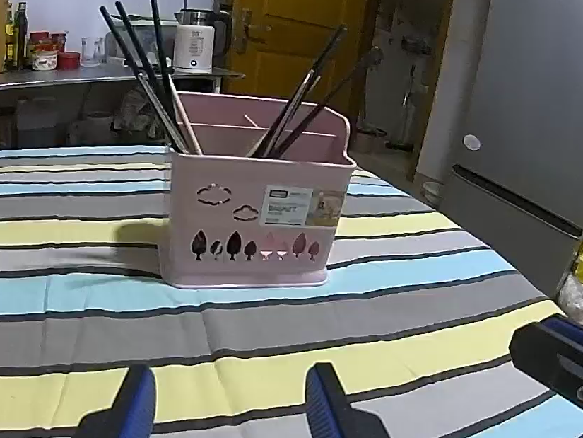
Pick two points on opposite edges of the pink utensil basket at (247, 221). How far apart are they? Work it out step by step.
True size ≈ 13.7 cm
Opposite edges: (170, 186), (342, 206)
Size in the image = √((342 - 170)² + (206 - 186)²) = 173 px
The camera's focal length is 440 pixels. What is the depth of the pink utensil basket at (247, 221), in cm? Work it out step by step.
Distance from the camera = focal length × true size / size in the image = 440 × 13.7 / 173 = 34.8 cm
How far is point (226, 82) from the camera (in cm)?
164.7
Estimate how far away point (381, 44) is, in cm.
342.3
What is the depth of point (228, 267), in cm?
35.2
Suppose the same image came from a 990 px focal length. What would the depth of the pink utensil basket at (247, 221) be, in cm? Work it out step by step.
Distance from the camera = focal length × true size / size in the image = 990 × 13.7 / 173 = 78.4 cm
